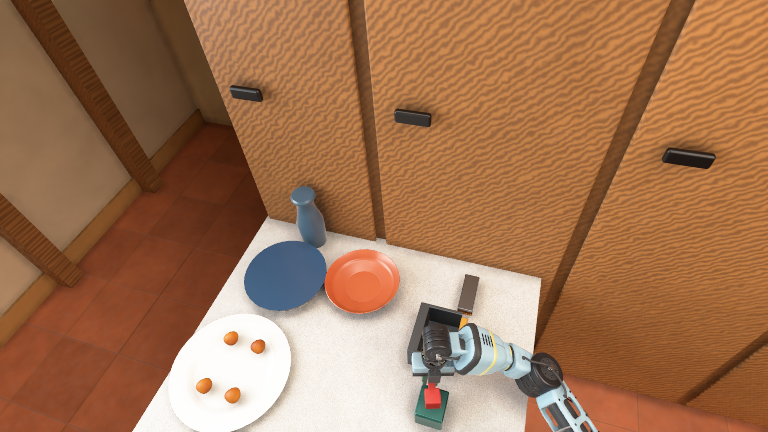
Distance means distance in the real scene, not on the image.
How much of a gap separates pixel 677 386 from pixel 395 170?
58.46 inches

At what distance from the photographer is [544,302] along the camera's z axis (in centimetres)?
169.5

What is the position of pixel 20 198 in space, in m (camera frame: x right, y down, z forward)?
(-1.871, -0.090, 2.301)

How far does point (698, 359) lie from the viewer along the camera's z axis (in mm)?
1628

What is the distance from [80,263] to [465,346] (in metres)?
2.540

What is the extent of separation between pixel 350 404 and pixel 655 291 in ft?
3.350

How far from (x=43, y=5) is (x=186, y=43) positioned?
930 mm

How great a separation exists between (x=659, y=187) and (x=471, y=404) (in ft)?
2.557

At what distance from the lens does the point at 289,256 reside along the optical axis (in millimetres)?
1625

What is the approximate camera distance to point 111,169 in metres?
2.795

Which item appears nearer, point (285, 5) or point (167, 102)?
point (285, 5)

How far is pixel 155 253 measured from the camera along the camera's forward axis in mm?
2684

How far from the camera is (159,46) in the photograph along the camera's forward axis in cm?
296.7

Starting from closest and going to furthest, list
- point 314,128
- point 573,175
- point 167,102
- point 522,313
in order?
point 573,175, point 314,128, point 522,313, point 167,102

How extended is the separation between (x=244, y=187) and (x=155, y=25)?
3.883 ft

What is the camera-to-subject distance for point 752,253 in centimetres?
119.6

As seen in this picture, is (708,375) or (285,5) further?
(708,375)

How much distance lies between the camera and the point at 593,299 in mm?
1556

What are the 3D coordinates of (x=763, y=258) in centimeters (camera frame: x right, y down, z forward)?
(101.6, 11.4, 119.7)

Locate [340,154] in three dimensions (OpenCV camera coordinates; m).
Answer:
(-0.137, -0.193, 1.403)

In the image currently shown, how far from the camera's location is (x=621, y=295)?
1493 millimetres

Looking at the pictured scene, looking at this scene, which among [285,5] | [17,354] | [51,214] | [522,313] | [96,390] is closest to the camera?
[285,5]

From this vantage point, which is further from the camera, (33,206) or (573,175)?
(33,206)
